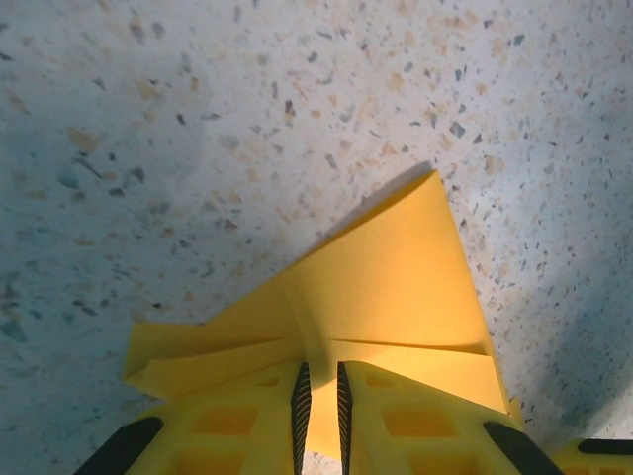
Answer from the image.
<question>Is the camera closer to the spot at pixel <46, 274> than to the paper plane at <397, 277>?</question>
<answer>yes</answer>
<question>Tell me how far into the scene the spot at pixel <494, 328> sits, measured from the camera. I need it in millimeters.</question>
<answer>about 122 millimeters</answer>
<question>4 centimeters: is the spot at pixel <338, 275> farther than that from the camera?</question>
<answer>yes</answer>
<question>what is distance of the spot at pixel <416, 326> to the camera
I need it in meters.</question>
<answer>about 0.105 meters</answer>
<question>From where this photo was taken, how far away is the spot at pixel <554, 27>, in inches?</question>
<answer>about 3.9 inches</answer>
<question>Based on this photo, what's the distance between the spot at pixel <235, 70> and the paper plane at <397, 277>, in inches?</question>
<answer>about 2.4 inches</answer>
